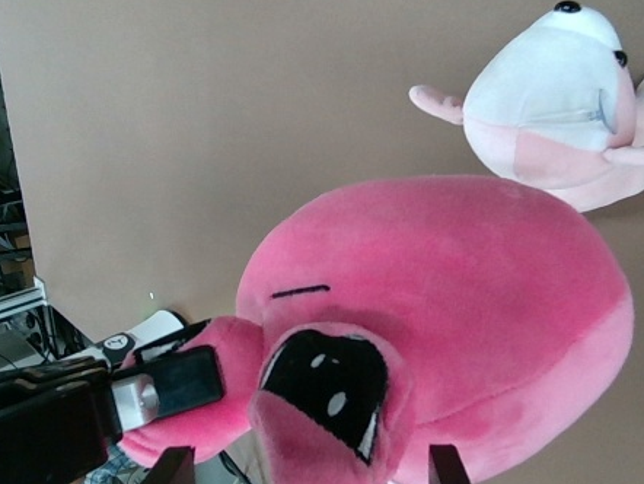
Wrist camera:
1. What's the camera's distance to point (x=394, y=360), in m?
0.161
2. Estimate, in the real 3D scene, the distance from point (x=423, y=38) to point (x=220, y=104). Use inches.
13.2
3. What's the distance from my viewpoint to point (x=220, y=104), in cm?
78.5
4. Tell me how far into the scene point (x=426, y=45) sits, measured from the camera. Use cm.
54.7
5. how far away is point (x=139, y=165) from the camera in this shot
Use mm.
982
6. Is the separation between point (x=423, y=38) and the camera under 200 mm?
no
